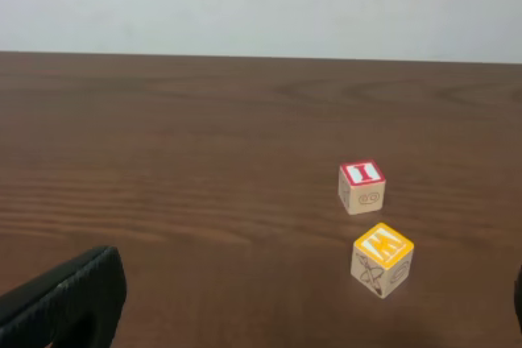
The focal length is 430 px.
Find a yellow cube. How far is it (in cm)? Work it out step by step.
Location: (382, 251)
Endpoints: (357, 238), (405, 278)
Span in the image = √((405 − 357)² + (278 − 238)²) = 62 px
Actual span ≈ 4.3 cm
Distance = focal length × actual span / span in the image = 430 × 4.3 / 62 = 29.8 cm
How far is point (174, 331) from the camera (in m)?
0.26
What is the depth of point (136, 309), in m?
0.27
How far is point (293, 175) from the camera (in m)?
0.39
